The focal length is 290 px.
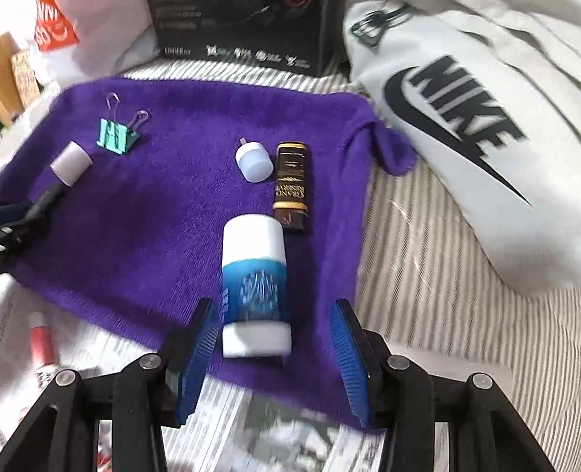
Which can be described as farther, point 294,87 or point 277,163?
point 294,87

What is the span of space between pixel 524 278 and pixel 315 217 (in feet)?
0.559

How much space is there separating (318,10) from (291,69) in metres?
0.083

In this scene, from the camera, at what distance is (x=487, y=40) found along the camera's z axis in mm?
137

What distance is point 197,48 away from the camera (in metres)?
0.292

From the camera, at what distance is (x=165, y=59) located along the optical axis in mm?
315

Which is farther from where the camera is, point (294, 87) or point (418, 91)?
point (294, 87)

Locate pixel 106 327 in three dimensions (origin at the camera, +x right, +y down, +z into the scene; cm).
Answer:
(-10.1, 5.1, 13.3)

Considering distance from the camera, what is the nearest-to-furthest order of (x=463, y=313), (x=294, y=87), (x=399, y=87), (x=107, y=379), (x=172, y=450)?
(x=107, y=379) → (x=172, y=450) → (x=463, y=313) → (x=399, y=87) → (x=294, y=87)

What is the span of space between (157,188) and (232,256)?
0.342 feet

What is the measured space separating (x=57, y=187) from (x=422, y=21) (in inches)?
13.70

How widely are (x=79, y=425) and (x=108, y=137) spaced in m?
0.256

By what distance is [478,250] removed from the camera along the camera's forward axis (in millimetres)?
202

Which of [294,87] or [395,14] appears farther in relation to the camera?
[294,87]

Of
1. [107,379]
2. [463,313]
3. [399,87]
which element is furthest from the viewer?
[399,87]

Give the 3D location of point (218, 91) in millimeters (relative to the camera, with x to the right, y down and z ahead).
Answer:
(-62, -126, 228)

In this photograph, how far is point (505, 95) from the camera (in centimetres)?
13.3

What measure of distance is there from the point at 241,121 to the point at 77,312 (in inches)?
7.75

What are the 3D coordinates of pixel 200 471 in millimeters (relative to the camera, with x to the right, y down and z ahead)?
(-52, 142, 128)

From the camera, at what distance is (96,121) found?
9.70 inches

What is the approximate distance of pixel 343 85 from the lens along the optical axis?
0.945 ft

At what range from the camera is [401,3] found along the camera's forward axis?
180 mm

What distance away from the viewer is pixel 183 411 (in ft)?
0.204
